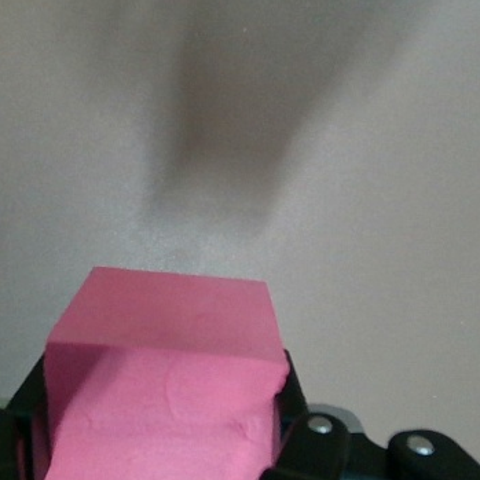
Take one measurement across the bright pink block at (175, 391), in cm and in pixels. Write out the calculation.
Actual size ≈ 5.6 cm
Endpoints: (48, 391), (278, 391)
Size in the image = 278 - 48 = 230 px
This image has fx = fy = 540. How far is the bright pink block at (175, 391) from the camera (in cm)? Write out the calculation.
Distance = focal length · actual size / size in the image = 540 · 5.6 / 230 = 13.1 cm
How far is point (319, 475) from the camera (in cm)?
9.5
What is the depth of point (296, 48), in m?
0.238
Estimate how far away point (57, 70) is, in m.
0.251
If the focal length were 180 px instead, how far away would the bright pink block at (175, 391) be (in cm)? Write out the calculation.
Distance = focal length · actual size / size in the image = 180 · 5.6 / 230 = 4.4 cm
